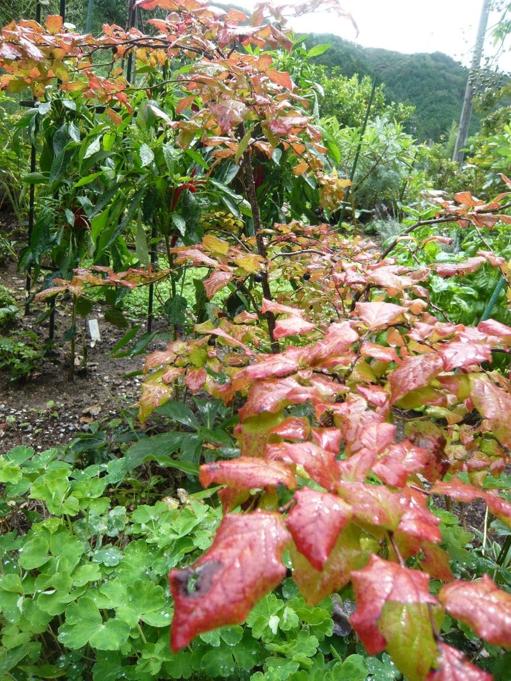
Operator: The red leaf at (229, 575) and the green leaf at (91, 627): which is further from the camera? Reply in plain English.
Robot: Of the red leaf at (229, 575) and the green leaf at (91, 627), the more distant from the viewpoint is the green leaf.
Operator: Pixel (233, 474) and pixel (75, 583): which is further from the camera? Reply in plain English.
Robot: Of pixel (233, 474) and pixel (75, 583), the more distant from the viewpoint is pixel (75, 583).
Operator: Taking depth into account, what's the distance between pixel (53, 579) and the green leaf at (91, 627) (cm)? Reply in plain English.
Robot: The distance separating pixel (53, 579) and the green leaf at (91, 627) is roughly 5.0 centimeters.
